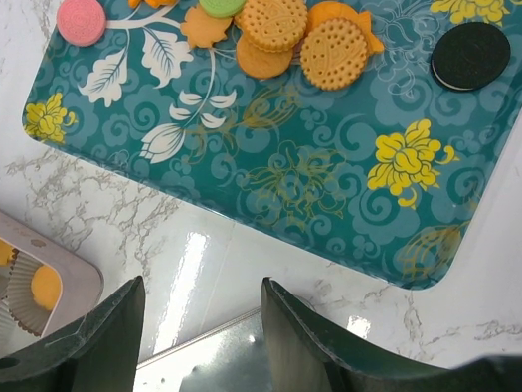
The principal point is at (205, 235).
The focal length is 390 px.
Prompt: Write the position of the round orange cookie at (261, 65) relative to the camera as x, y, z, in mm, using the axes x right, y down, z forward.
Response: (43, -129, 294)

